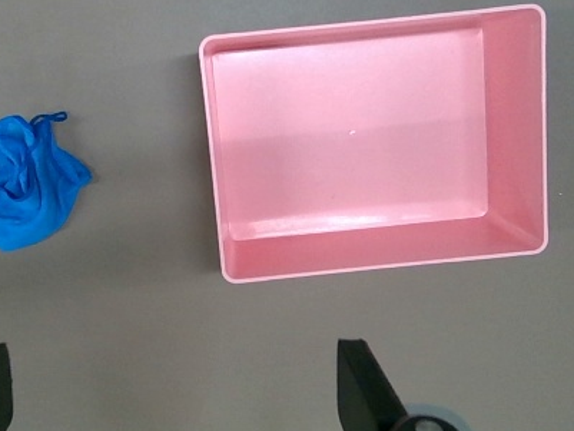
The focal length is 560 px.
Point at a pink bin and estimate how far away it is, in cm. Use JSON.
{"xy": [377, 143], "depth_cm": 61.9}
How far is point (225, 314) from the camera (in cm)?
65.3
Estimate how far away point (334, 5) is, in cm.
59.7
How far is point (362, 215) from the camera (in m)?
0.633
